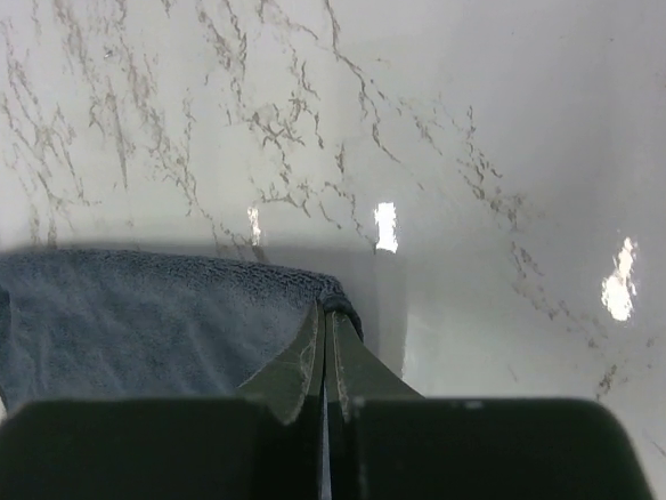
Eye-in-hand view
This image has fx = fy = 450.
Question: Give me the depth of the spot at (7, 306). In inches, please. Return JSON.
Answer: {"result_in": 11.1}

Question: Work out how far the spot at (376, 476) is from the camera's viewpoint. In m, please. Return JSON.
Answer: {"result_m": 0.031}

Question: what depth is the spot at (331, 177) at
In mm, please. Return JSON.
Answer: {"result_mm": 165}

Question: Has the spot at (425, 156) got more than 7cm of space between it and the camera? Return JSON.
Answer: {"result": true}

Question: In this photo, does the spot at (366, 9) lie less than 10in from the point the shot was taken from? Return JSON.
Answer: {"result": true}

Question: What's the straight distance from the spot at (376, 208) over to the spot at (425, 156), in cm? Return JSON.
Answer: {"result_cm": 2.5}

